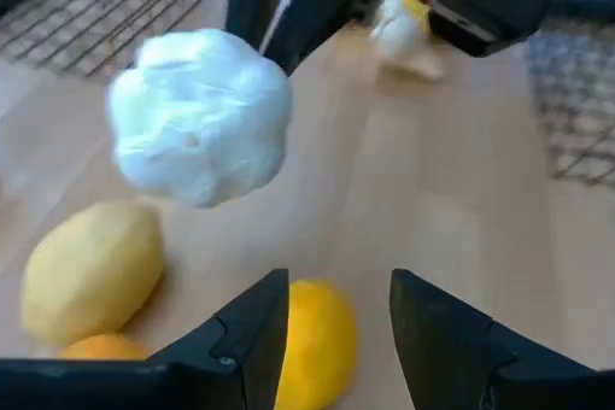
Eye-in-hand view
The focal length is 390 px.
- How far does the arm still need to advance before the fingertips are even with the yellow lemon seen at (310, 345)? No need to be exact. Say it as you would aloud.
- Forty-two millimetres
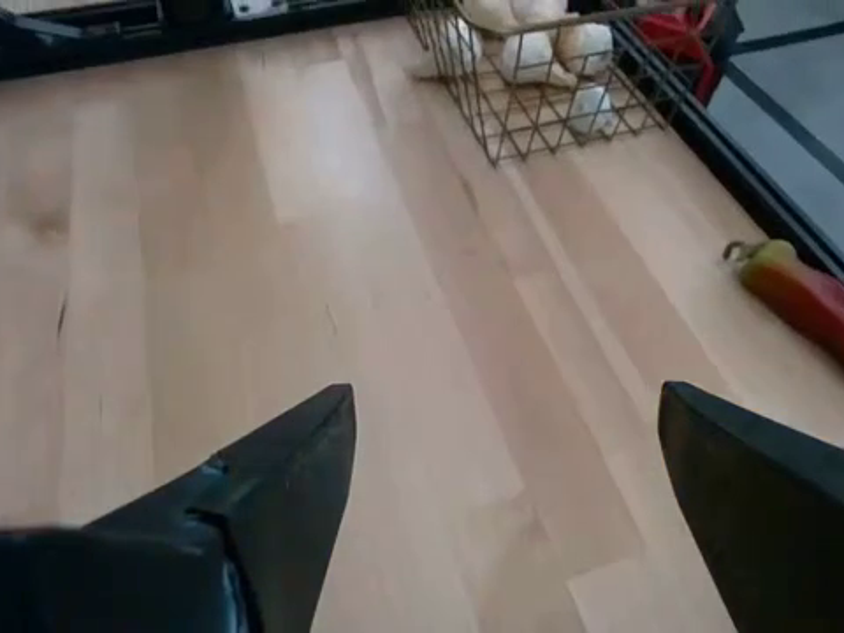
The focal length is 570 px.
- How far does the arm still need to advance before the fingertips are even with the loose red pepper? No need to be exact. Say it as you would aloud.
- Two hundred twenty-four millimetres
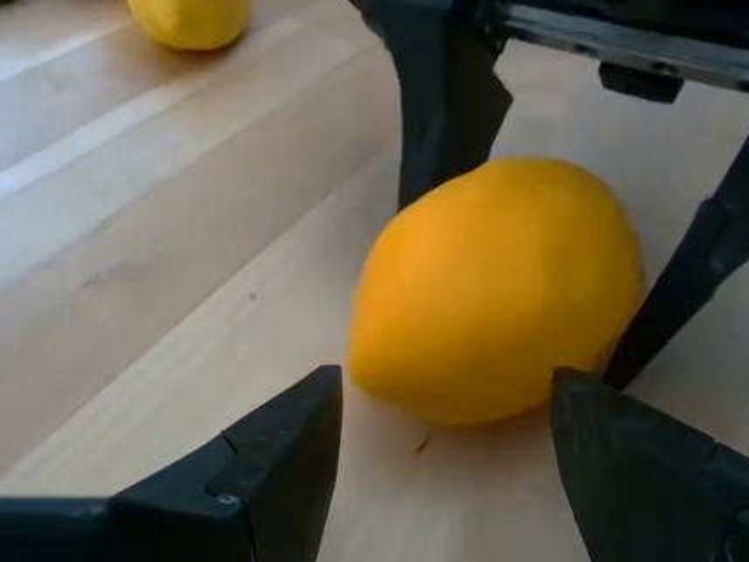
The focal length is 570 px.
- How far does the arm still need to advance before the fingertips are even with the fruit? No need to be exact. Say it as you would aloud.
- Seven millimetres
